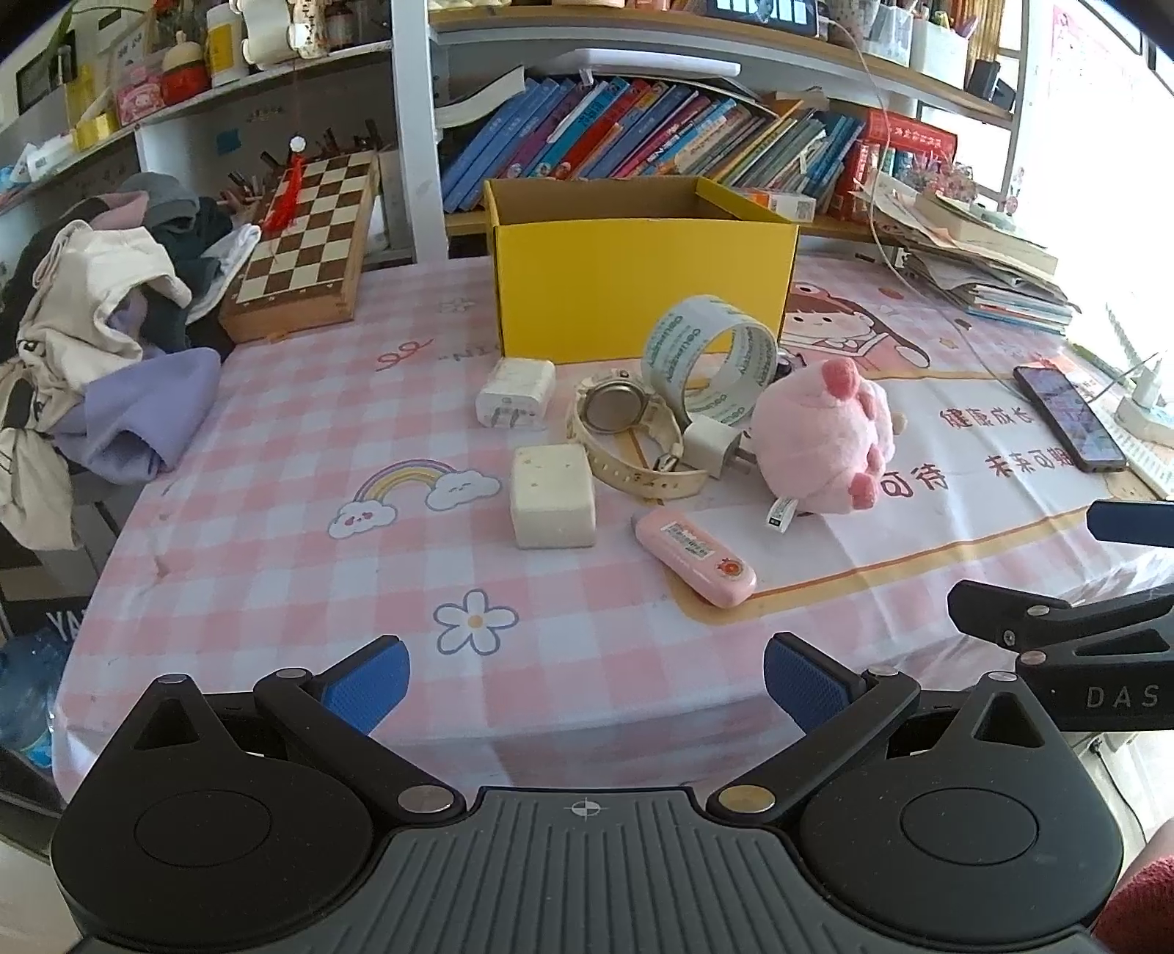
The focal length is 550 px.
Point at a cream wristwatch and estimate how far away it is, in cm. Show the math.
Location: (624, 426)
Edge pixels: (588, 377), (672, 499)
Apparent size = √((672 − 588)² + (499 − 377)²) = 148 px
Physical size ≈ 8.9 cm
Depth = focal length × physical size ÷ apparent size = 550 × 8.9 ÷ 148 = 33.1 cm
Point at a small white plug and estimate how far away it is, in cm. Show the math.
Location: (711, 443)
Edge pixels: (683, 433), (732, 456)
Apparent size = √((732 − 683)² + (456 − 433)²) = 54 px
Physical size ≈ 3.2 cm
Depth = focal length × physical size ÷ apparent size = 550 × 3.2 ÷ 54 = 32.6 cm
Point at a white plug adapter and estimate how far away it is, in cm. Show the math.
Location: (514, 393)
Edge pixels: (480, 390), (552, 396)
Apparent size = √((552 − 480)² + (396 − 390)²) = 72 px
Physical size ≈ 4.7 cm
Depth = focal length × physical size ÷ apparent size = 550 × 4.7 ÷ 72 = 35.9 cm
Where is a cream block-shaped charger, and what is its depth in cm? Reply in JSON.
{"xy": [554, 496], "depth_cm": 27.5}
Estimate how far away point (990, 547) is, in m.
0.286
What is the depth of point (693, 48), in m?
0.609
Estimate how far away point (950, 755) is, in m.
0.060
